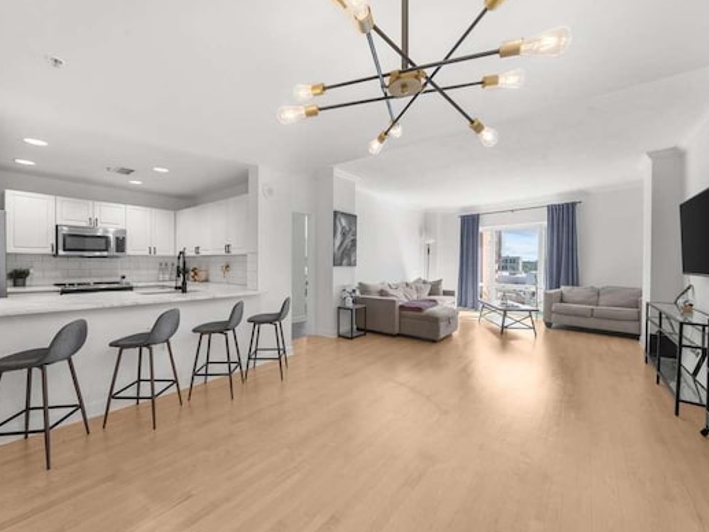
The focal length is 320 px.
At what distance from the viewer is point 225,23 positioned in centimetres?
168

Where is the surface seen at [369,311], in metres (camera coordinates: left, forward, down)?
(-0.25, 5.73, 0.82)

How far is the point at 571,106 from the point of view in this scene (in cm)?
306

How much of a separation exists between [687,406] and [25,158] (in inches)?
287

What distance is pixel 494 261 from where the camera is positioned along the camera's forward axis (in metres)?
8.31

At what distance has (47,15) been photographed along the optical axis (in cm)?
156

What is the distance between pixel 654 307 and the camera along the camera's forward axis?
139 inches

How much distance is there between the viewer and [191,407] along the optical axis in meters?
2.82

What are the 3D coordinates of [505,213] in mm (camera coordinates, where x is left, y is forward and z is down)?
(-3627, 7929, -1277)

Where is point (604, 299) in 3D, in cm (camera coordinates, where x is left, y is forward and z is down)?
(-450, 601, 61)

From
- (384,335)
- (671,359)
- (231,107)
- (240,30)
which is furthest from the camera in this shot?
(384,335)

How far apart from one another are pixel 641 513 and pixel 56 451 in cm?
351

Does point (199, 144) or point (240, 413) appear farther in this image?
point (199, 144)

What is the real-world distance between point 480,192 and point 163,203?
6.22 m

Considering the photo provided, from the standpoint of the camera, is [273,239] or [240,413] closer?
[240,413]

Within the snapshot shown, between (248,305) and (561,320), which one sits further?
(561,320)

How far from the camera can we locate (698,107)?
10.3ft

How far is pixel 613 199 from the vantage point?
21.5 feet

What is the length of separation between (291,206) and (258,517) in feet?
12.1

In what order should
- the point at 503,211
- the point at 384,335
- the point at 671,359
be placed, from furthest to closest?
the point at 503,211, the point at 384,335, the point at 671,359

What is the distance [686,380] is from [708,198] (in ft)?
6.35

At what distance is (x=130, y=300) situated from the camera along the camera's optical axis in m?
2.86

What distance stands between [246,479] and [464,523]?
122 cm
